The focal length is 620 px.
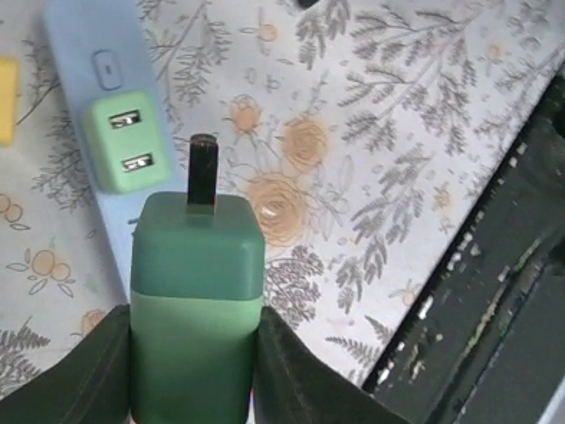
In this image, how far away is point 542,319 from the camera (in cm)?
42.4

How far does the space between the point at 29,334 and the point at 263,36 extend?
0.667ft

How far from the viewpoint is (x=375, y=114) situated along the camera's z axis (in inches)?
14.75

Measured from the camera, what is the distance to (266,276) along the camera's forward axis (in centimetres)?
35.2

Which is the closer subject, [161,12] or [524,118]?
[161,12]

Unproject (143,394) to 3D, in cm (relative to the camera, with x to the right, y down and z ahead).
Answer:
(-2.9, 3.8, 12.4)

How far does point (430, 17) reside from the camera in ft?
1.27

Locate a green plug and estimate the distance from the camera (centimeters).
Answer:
[197, 299], 12.1 centimeters

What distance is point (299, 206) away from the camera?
358mm

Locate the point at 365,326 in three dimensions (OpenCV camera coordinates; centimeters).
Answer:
(4.9, 6.9, 37.8)

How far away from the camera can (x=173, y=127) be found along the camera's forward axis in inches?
12.89

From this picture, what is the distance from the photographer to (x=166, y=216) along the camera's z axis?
125mm

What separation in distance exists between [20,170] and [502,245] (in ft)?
0.97

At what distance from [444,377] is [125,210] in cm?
23.3

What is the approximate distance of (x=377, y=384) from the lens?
1.255ft

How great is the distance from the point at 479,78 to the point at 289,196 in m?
0.15

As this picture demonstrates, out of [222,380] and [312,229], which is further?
[312,229]

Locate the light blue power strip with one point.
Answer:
[98,52]

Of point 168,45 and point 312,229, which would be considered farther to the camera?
point 312,229
